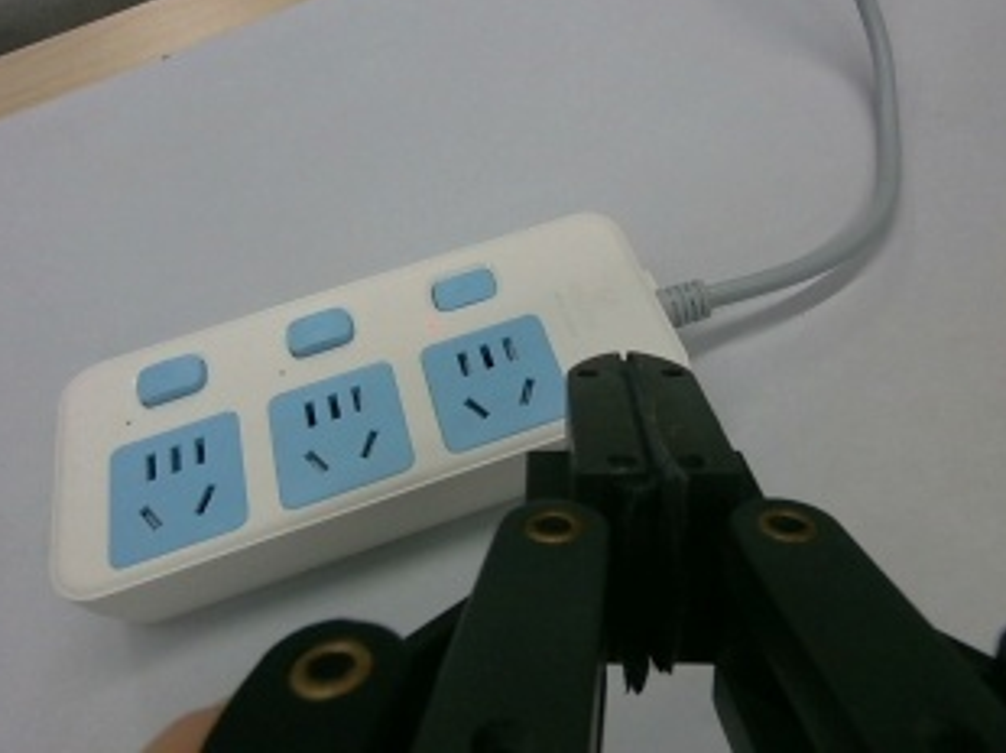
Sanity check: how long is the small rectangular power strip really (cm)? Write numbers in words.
seventeen centimetres

